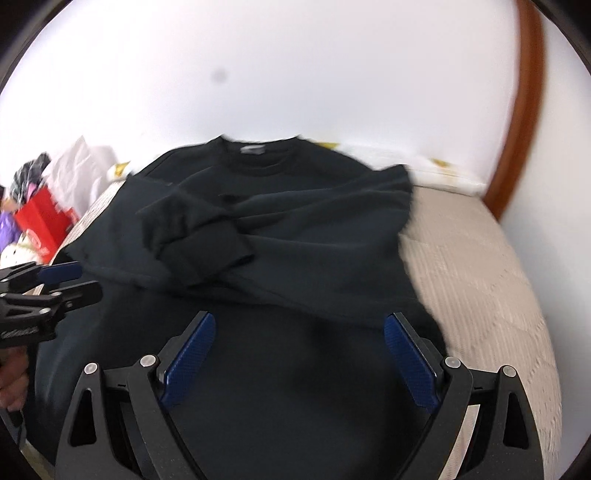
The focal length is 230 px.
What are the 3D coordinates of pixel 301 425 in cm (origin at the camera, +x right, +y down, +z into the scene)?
(0.0, 13.0, 13.4)

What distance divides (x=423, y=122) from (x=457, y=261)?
30.4 cm

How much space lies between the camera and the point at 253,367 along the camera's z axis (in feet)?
0.55

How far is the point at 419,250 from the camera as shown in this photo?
27.3 centimetres

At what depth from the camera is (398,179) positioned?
32.3cm

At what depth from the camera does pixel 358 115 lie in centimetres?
38.5

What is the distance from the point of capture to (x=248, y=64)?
1.031 feet

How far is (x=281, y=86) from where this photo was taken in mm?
352

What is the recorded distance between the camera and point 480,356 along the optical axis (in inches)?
6.86

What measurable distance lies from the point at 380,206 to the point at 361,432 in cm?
24.9

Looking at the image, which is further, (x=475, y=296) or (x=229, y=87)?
(x=229, y=87)

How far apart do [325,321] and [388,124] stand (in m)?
0.40

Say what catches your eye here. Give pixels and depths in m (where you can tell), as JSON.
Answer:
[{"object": "red bag", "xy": [41, 217]}, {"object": "brown wooden headboard rail", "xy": [525, 121]}, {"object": "beige quilted cover", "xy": [480, 276], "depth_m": 0.247}]

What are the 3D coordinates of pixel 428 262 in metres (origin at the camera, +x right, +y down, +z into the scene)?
(0.162, 0.014, 0.261)

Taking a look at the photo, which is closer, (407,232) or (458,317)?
(458,317)

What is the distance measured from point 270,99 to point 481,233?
0.47m

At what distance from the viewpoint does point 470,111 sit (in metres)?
0.32

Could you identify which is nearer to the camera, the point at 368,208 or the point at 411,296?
the point at 411,296
